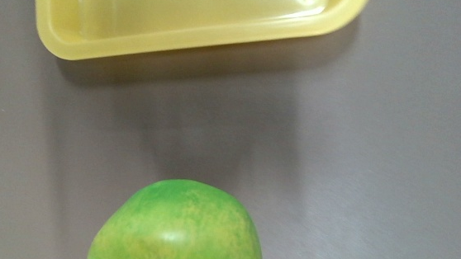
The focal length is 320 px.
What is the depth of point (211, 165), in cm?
27.1
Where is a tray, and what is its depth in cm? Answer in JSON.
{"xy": [100, 8], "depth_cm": 28.7}
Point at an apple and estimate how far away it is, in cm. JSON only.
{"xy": [175, 257], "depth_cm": 11.3}
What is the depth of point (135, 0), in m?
0.28
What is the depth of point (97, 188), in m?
0.30
